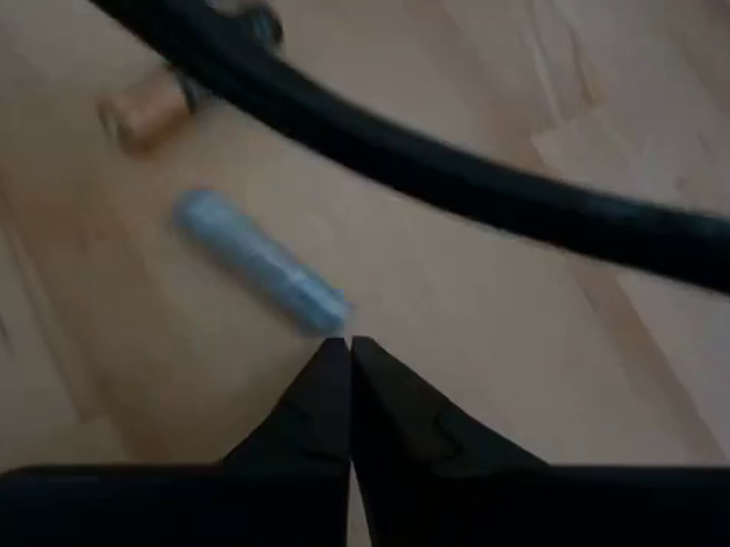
> Can I get the width of the silvery battery?
1.0 cm
> Let me know the length of the silvery battery.
4.7 cm
> Depth to the silvery battery, please.
11.1 cm
